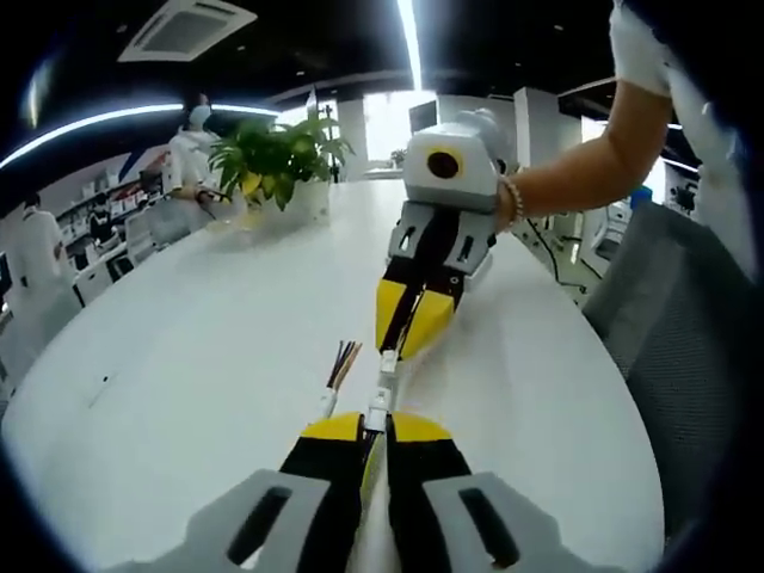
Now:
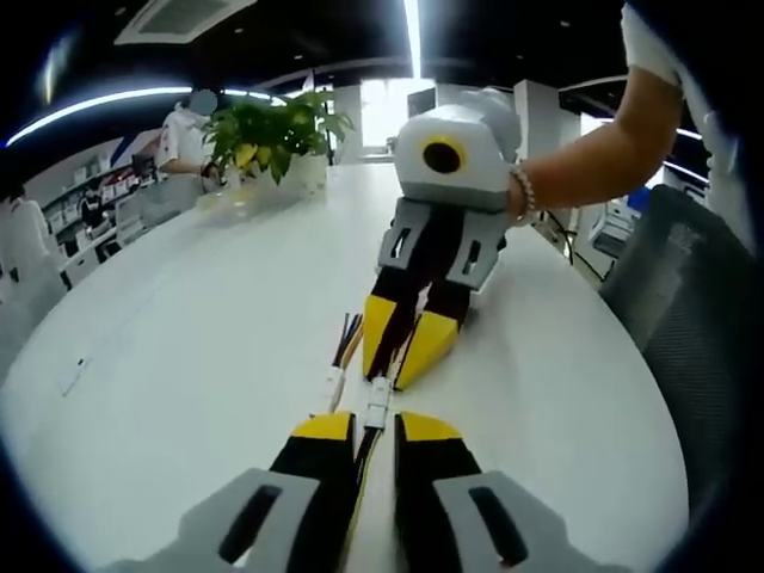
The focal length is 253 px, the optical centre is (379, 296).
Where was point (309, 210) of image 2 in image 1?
[313, 235]
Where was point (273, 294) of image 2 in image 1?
[280, 321]
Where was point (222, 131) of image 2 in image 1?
[228, 158]
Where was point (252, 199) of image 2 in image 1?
[259, 225]
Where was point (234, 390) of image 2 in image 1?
[248, 404]
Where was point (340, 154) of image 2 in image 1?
[345, 171]
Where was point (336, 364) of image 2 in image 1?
[329, 385]
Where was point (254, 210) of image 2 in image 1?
[261, 235]
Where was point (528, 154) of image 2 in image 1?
[529, 157]
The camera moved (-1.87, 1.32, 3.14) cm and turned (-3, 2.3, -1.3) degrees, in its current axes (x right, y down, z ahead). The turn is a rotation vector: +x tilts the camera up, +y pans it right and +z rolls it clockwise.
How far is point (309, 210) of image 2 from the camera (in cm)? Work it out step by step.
Same point in image 1: (313, 235)
Lens distortion: small
Without the rotation = (313, 235) rotated by (3, -2.3, 1.3) degrees = (303, 218)
Parallax in y = 218 - 210 = 8 px, too small to triangulate
Depth ~ 49.9 cm
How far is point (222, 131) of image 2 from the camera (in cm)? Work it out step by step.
Same point in image 1: (228, 158)
Lens distortion: too large to triangulate
Depth ~ 41.3 cm
